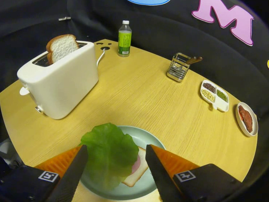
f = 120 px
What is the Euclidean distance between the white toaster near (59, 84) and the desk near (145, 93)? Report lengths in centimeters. Roughly 26.3 centimetres
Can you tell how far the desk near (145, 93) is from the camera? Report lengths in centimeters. Roughly 39.4 centimetres
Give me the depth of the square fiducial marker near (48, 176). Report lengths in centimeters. Roughly 5.4 centimetres
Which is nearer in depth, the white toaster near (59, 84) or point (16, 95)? The white toaster near (59, 84)
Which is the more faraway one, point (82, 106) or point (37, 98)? Point (82, 106)
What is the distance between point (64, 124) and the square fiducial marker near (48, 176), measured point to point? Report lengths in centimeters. Roughly 25.3 centimetres
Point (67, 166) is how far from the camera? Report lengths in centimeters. Roughly 8.1 centimetres
